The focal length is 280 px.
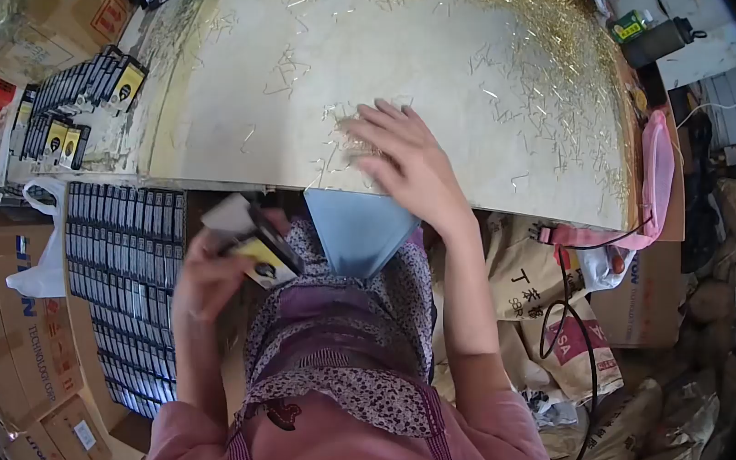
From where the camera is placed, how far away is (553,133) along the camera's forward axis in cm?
34.2

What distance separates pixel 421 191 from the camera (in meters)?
0.27

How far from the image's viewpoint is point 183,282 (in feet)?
0.77

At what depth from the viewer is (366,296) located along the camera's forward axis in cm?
49.9

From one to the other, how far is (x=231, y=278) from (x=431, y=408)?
234 mm

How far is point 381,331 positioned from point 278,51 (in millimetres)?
427

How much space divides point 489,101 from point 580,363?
2.581 feet

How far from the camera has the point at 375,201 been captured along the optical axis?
331mm

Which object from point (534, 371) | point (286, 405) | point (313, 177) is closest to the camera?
point (286, 405)

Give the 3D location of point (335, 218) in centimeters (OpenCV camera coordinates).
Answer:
(-3.9, -1.5, 34.5)

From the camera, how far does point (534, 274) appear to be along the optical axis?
57.6 centimetres

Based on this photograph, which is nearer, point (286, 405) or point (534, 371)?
point (286, 405)

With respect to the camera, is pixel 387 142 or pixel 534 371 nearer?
pixel 387 142

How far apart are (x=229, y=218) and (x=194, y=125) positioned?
0.17m

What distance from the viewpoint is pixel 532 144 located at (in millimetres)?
339

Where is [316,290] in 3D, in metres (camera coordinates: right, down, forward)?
(-0.089, 0.105, 0.476)

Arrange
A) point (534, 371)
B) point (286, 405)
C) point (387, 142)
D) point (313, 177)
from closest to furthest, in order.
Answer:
point (286, 405)
point (387, 142)
point (313, 177)
point (534, 371)

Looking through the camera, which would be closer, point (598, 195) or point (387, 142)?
point (387, 142)

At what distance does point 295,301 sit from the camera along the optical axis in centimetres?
44.6

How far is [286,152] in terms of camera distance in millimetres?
304

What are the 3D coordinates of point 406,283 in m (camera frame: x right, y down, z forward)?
(0.073, 0.101, 0.520)

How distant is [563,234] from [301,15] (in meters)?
0.62

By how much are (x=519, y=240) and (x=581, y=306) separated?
1.795 feet
